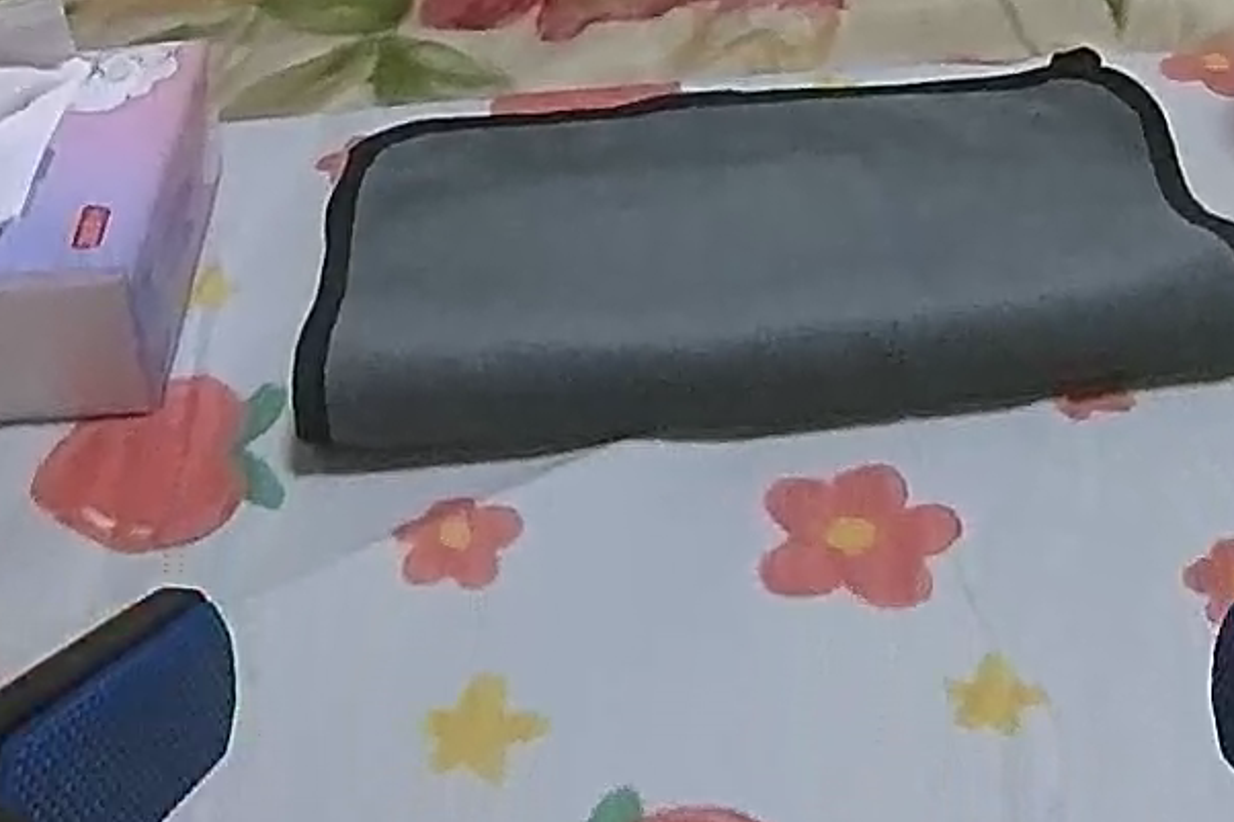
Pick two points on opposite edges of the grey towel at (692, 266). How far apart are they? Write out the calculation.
True size ≈ 30.9 cm
Endpoints: (314, 306), (1213, 213)
Apparent size = sqrt((1213 - 314)^2 + (306 - 213)^2) = 904 px
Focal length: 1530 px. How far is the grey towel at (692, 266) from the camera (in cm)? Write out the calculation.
Depth = focal length * true size / apparent size = 1530 * 30.9 / 904 = 52.3 cm
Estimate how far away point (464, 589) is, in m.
0.397
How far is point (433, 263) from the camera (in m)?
0.505
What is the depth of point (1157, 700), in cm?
36.3
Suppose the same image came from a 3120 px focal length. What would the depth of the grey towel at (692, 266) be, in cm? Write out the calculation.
Depth = focal length * true size / apparent size = 3120 * 30.9 / 904 = 106.6 cm
